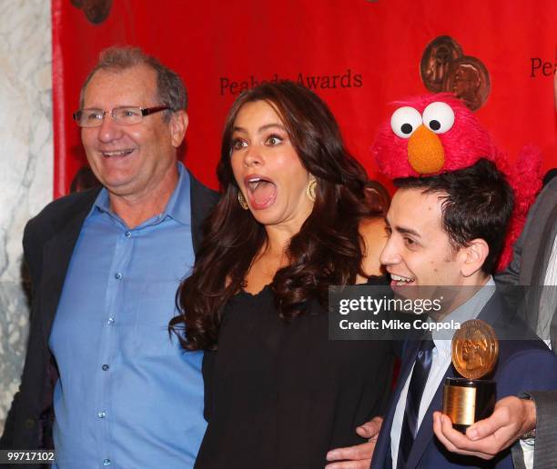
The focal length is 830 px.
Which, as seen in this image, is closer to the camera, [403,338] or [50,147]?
[403,338]

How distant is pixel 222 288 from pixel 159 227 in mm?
468

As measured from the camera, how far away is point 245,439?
2322 millimetres

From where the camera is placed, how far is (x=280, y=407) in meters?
2.31

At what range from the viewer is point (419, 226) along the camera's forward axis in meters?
1.96

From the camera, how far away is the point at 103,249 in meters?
2.92

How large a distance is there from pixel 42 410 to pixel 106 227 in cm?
68

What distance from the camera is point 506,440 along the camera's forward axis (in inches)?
62.8

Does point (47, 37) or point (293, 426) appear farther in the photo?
point (47, 37)

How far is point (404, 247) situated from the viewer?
2.00 m

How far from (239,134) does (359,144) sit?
1000 millimetres

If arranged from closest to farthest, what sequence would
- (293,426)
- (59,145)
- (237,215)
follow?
1. (293,426)
2. (237,215)
3. (59,145)

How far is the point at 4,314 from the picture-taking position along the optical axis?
414 cm

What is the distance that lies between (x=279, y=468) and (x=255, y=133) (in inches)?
39.4

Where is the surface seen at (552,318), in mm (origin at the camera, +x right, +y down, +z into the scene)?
(692, 212, 2084)

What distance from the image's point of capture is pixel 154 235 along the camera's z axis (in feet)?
9.52

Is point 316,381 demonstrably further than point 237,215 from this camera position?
No

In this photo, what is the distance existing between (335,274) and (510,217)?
60cm

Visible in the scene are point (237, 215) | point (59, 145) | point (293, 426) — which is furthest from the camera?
point (59, 145)

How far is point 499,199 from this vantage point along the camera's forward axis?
1952mm

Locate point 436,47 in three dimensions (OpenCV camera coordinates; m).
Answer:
(0.63, -0.74, 3.29)

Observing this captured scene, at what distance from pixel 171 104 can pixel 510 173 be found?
143cm

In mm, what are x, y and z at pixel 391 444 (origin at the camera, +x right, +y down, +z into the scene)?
(279, 516, 2031)
